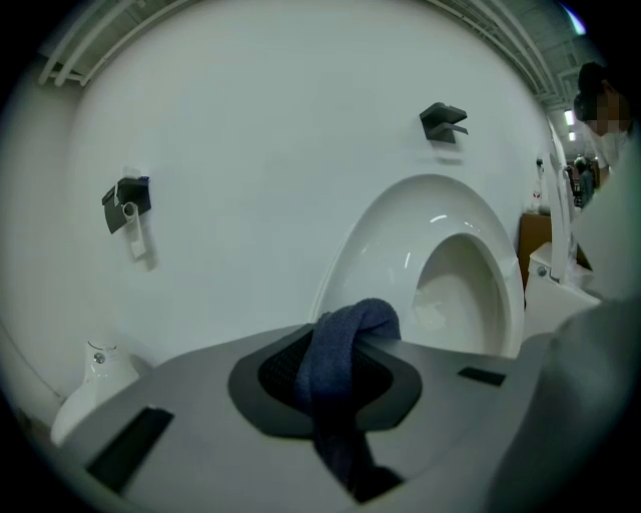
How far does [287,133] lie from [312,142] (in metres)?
0.073

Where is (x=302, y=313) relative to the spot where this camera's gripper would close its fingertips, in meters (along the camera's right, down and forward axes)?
(-0.063, 0.134, 0.341)

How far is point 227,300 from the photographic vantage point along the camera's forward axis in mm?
416

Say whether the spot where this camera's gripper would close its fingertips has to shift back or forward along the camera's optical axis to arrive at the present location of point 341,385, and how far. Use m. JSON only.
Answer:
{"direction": "back", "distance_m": 0.041}

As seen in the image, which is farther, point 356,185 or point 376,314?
point 356,185

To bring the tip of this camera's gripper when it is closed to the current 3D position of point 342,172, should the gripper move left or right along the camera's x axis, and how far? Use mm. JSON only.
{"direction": "right", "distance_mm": 50}

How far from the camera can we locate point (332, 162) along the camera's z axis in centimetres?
36.9

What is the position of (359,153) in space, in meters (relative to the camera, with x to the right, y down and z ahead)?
(0.107, -0.278, 0.370)

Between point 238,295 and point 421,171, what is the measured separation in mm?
691

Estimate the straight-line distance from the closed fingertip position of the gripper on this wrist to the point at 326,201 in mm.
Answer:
338

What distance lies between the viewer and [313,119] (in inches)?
13.22

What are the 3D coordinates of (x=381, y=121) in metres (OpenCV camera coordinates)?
(0.183, -0.399, 0.353)

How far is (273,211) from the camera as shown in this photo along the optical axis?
0.380 meters

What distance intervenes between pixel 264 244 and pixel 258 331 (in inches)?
11.47

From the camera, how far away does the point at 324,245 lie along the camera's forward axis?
1.360 feet

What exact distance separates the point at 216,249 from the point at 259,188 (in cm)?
21.1

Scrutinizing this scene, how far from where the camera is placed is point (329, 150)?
0.361 metres

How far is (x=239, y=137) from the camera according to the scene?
323 mm

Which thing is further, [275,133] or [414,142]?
[414,142]

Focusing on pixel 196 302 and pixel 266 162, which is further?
pixel 196 302

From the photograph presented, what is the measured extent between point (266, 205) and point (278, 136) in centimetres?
19.3

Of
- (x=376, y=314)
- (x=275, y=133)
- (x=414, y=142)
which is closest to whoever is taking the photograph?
(x=376, y=314)

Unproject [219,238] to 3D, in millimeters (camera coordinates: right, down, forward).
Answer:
(-282, -40, 376)

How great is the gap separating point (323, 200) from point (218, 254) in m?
0.330

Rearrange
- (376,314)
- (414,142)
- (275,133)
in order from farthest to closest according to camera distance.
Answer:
1. (414,142)
2. (275,133)
3. (376,314)

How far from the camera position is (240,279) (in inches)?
16.03

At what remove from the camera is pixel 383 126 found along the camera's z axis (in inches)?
14.07
